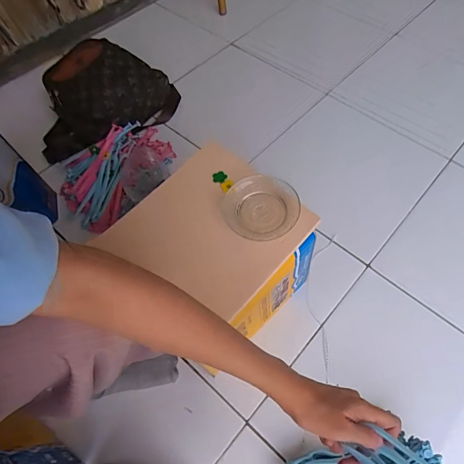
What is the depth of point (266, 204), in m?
0.52
